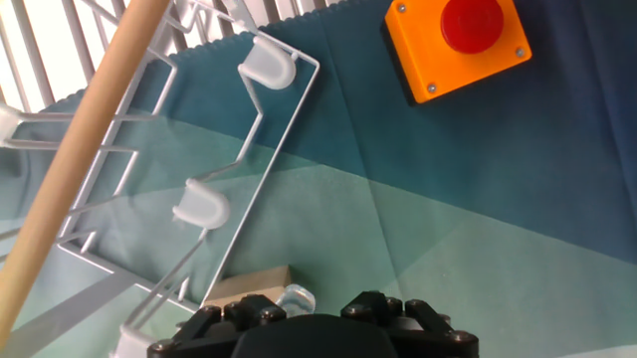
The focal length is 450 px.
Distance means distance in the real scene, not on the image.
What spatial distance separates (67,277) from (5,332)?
7.73 inches

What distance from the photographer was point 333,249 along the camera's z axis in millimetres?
384

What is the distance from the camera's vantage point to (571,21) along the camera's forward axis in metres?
0.371

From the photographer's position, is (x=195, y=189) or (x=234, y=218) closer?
(x=195, y=189)

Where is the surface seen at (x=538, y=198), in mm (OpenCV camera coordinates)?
(184, 20, 382)

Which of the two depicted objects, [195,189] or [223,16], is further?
[223,16]

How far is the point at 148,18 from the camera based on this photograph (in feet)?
0.635

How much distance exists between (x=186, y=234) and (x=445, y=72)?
0.243 metres

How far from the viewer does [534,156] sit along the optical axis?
0.379 metres

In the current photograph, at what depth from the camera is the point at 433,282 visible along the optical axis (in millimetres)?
386

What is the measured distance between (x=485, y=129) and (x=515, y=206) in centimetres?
7.0

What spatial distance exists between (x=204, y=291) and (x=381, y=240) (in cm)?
15.6

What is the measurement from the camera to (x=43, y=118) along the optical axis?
234 millimetres

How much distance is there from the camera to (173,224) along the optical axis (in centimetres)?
38.0

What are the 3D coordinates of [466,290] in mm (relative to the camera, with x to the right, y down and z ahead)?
(124, 99, 386)

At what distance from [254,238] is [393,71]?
0.600ft

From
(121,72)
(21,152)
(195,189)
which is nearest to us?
(121,72)

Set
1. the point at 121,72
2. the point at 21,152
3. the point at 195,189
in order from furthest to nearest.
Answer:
the point at 21,152 > the point at 195,189 > the point at 121,72

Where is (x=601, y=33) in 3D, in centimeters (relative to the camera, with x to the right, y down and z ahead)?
(23.1, -11.7, 37.2)

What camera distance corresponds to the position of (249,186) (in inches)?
14.87

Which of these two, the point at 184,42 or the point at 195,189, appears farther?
the point at 184,42

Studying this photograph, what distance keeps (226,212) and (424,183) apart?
0.687 feet

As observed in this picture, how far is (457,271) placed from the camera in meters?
0.385
